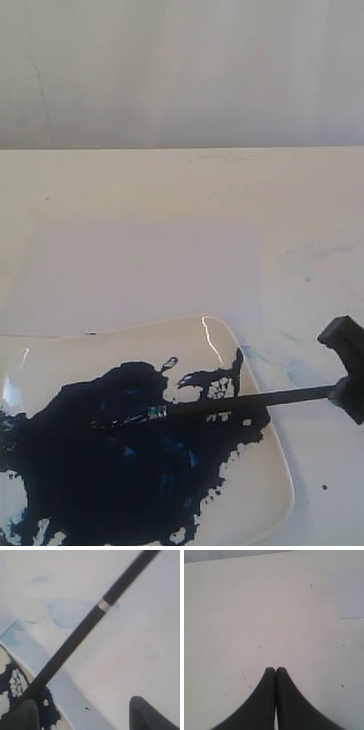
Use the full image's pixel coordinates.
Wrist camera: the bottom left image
The sideways and vertical offset from the gripper's axis to the brush at pixel column 84, row 626 is 0.5cm to the right and 1.7cm up.
The forward distance from the fingertips along the approach axis to the brush at pixel column 84, row 626 is 11.4cm.
